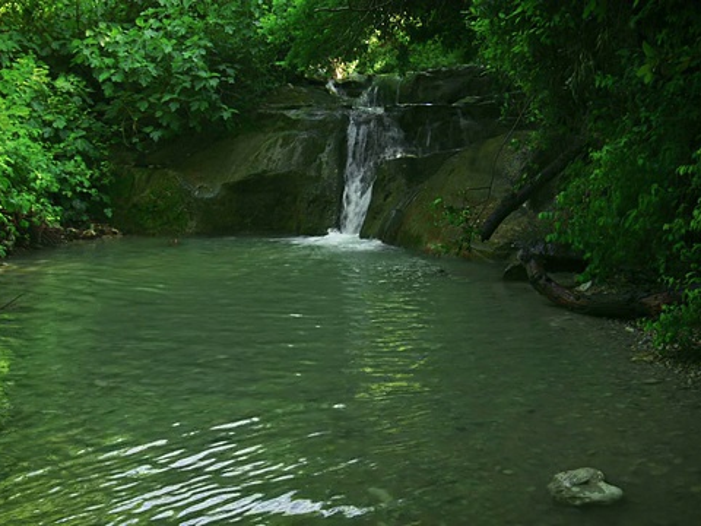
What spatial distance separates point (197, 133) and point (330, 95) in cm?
349

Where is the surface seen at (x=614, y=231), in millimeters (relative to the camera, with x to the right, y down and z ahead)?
(2136, -255, 6380)

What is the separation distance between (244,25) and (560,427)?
1432 centimetres

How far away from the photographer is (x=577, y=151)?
8.66m

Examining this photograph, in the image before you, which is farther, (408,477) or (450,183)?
(450,183)

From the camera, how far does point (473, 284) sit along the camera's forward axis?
1067cm

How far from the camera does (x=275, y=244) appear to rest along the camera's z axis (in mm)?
15473

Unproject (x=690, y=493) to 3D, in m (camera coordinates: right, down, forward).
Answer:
(1.79, 1.21, 4.12)

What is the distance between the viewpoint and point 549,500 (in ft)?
13.4

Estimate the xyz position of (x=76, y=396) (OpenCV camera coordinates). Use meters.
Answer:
(-1.98, 0.97, 5.87)

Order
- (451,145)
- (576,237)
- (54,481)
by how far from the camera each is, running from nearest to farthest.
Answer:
1. (54,481)
2. (576,237)
3. (451,145)

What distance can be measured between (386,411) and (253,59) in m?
13.8

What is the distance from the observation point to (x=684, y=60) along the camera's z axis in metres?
3.96

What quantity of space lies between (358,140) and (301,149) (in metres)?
1.29

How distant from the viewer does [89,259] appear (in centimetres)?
1348

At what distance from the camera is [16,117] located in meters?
14.1

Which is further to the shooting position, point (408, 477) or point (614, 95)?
point (614, 95)

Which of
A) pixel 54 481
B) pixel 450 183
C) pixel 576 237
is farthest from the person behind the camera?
pixel 450 183

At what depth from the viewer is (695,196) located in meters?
6.31

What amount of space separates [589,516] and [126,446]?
2.72 metres

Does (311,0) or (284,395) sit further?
(311,0)

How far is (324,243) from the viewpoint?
15715 millimetres

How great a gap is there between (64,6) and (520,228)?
35.7 feet
